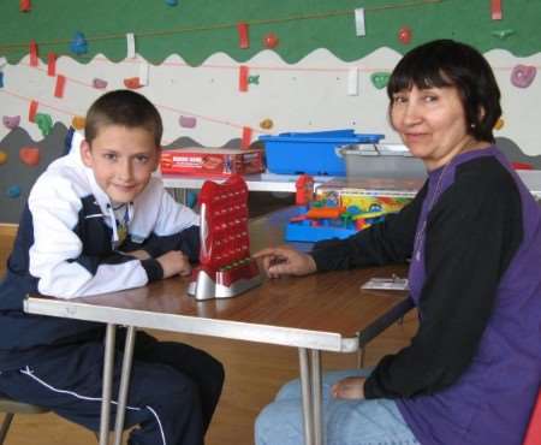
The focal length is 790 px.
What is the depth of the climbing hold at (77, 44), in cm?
532.8
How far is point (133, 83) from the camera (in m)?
5.227
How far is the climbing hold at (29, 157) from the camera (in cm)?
568.0
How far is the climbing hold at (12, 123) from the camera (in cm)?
569.7
